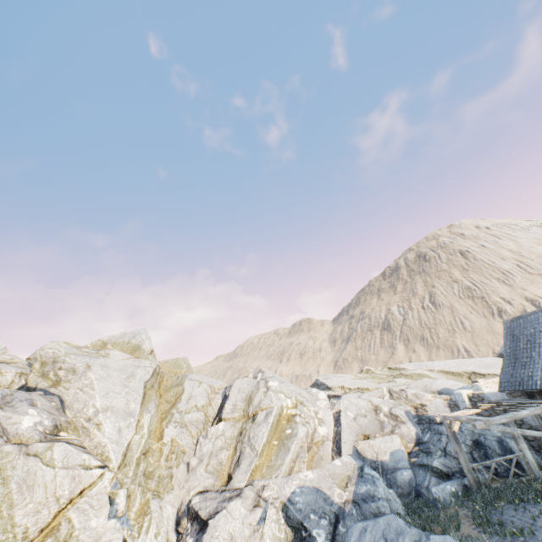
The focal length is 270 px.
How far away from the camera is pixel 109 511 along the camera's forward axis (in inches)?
432

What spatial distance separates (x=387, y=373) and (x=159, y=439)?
78.9 feet

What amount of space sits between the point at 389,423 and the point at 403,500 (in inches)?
182

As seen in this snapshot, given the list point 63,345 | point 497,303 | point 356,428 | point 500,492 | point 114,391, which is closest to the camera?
point 500,492

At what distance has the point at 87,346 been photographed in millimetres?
19375

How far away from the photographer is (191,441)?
15562 mm

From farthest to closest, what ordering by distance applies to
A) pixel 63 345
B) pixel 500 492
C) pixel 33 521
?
pixel 63 345 > pixel 500 492 > pixel 33 521

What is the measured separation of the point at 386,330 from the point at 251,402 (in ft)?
222

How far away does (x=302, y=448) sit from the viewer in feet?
46.3

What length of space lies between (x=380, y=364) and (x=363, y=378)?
40.7 m

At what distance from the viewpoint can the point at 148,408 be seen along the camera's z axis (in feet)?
51.8

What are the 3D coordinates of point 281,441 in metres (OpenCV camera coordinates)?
(0.56, 8.95, 14.22)

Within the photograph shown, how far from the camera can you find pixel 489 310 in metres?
58.5

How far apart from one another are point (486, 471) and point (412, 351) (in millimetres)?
57180

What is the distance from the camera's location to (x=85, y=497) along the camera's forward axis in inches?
432

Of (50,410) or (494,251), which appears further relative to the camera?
(494,251)

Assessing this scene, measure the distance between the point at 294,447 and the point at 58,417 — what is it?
459 inches

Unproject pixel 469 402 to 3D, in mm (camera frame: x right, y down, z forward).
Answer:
(12652, 8390, 17266)

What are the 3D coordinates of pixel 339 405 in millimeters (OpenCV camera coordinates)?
(4473, 8807, 17781)

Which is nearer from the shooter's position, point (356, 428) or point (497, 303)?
point (356, 428)

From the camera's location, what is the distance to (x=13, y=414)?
12.1 m

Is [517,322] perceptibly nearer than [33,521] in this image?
No

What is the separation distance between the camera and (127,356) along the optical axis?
1816cm
